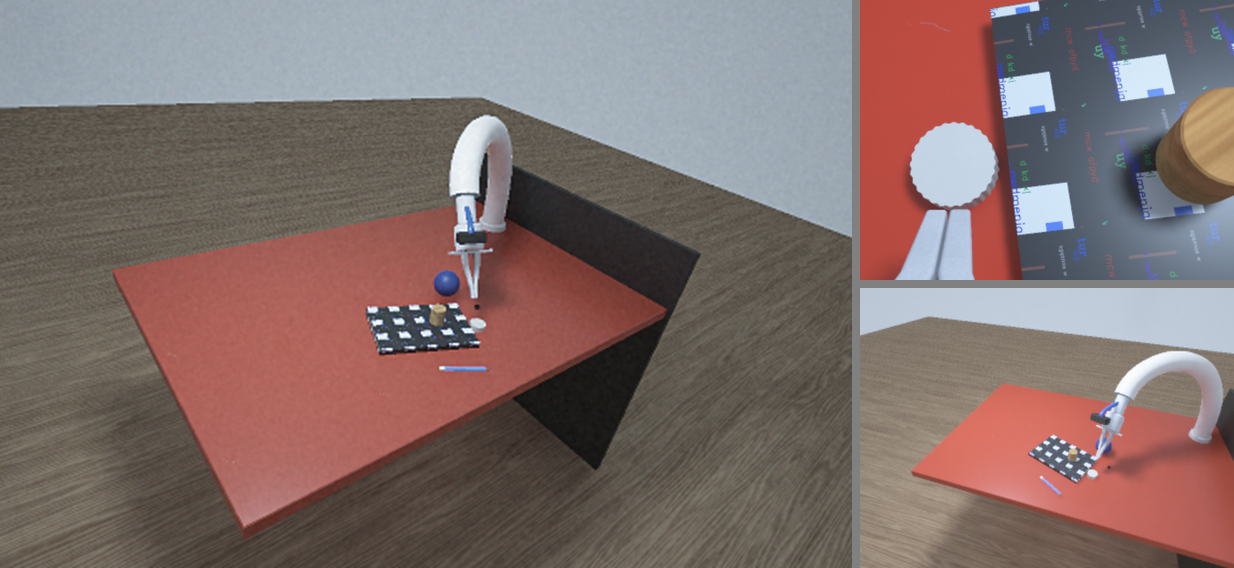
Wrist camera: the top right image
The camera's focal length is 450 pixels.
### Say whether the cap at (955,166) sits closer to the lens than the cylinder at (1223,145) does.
Nope.

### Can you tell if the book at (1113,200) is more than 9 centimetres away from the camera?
Yep.

